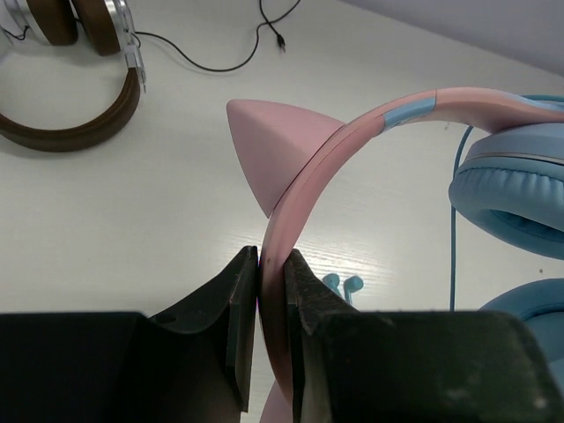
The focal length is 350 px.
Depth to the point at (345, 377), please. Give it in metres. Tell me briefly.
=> Roughly 0.030 meters.
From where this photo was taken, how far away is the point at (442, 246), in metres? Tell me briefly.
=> Around 0.419 meters.
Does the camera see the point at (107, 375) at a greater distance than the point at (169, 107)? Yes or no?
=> no
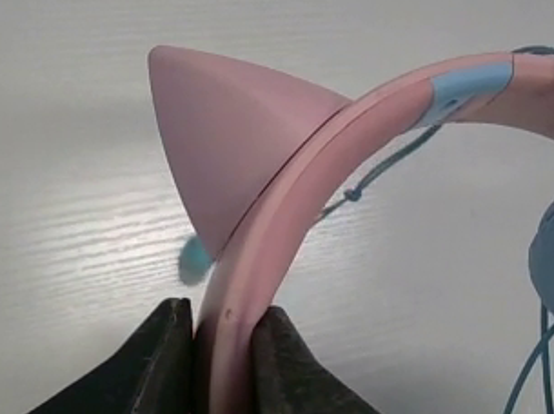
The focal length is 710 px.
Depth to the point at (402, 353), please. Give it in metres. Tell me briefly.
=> Roughly 0.300 meters.
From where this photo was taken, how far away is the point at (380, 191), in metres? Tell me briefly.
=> Around 0.325 meters.
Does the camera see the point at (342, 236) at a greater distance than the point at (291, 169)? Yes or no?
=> yes
